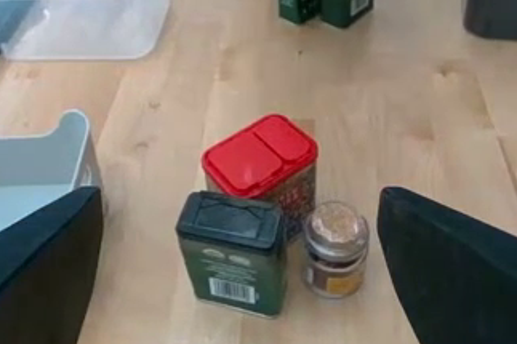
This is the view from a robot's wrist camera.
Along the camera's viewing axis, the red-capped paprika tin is twelve inches out.
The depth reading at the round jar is twelve inches.
